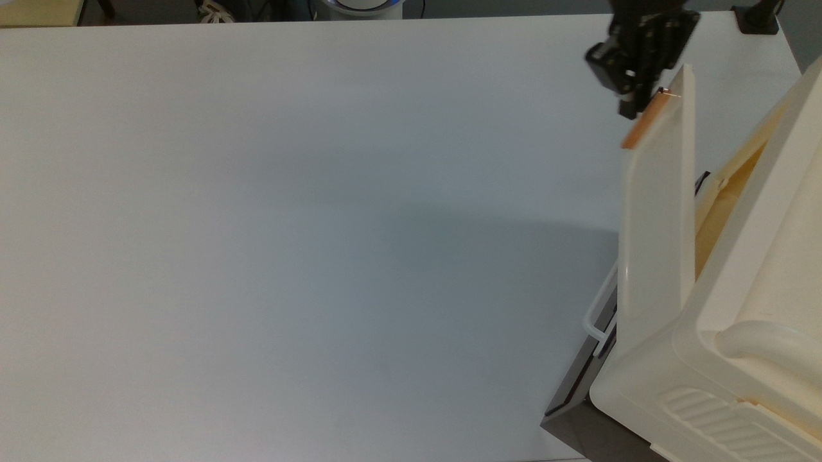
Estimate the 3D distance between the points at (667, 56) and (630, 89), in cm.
4.6
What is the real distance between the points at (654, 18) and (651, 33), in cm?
1.7
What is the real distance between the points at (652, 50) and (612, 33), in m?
0.05
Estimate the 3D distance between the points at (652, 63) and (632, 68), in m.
0.03
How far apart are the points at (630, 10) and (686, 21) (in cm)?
9.5
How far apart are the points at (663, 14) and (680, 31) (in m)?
0.04
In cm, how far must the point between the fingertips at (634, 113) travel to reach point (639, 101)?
1.3
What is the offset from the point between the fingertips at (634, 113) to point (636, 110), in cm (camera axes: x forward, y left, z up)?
-1.8, 0.5, -0.1
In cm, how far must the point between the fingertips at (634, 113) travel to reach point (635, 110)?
2.0
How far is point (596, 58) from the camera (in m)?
0.55
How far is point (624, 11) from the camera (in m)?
0.52
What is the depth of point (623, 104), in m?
0.60
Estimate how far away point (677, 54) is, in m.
0.59
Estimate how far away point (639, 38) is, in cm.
54.7
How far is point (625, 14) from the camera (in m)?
0.53
